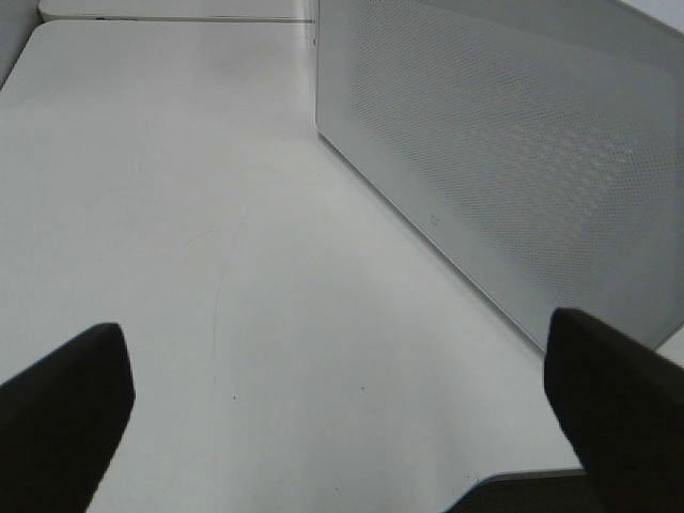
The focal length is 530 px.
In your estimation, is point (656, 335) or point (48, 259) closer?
point (656, 335)

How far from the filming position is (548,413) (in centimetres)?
37.0

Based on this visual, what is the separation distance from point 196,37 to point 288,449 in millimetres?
514

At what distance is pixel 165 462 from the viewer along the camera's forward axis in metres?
0.34

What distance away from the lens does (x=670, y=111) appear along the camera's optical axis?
24.1 cm

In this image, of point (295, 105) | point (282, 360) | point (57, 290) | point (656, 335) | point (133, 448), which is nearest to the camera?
point (656, 335)

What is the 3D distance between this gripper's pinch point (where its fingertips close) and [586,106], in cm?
22.3

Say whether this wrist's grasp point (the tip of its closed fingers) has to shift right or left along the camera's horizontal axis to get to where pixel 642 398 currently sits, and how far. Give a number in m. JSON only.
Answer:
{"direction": "right", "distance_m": 0.050}

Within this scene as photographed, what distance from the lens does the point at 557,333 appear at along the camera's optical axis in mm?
116

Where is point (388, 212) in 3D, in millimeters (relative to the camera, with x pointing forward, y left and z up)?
(484, -45, 19)

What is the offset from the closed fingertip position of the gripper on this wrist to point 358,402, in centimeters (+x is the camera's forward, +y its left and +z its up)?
(24.7, -1.3, -8.6)

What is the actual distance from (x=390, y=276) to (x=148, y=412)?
0.21 metres

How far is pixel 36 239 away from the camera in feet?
1.47

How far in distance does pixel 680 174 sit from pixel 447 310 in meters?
0.21

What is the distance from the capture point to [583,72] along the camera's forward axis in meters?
0.27

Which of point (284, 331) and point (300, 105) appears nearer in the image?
point (284, 331)

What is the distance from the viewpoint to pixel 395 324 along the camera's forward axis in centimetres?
40.9

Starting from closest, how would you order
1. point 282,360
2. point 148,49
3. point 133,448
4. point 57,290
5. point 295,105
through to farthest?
point 133,448 → point 282,360 → point 57,290 → point 295,105 → point 148,49

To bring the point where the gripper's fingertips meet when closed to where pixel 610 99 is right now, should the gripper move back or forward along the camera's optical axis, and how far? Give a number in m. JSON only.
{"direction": "forward", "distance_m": 0.142}

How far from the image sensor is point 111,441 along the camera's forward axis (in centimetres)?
11.1

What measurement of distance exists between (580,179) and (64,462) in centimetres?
28.2

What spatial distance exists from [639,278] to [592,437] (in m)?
0.22

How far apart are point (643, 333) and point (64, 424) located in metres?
0.30

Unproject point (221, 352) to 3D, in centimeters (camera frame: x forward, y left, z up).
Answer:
(38.9, 8.7, -8.8)

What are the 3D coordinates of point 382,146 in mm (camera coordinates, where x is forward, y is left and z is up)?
(453, -36, 74)

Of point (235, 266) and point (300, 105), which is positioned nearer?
point (235, 266)

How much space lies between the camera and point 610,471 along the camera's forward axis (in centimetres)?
9.9
